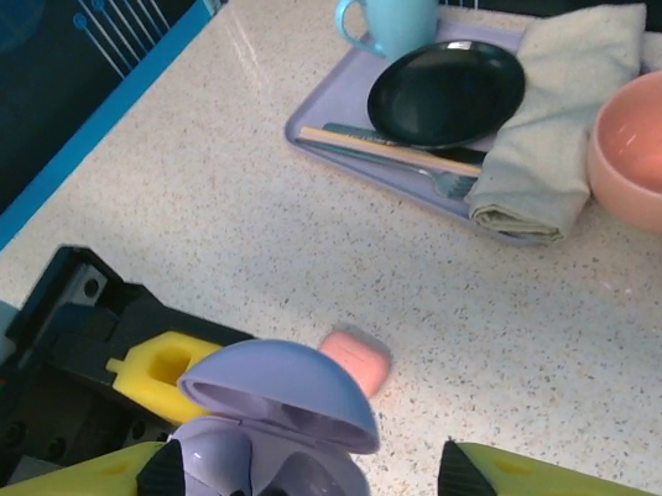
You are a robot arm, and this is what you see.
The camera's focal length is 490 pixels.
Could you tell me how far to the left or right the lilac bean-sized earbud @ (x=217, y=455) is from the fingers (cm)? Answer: 2.0 cm left.
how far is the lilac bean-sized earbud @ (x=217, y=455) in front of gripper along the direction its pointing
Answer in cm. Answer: ~1.2 cm.
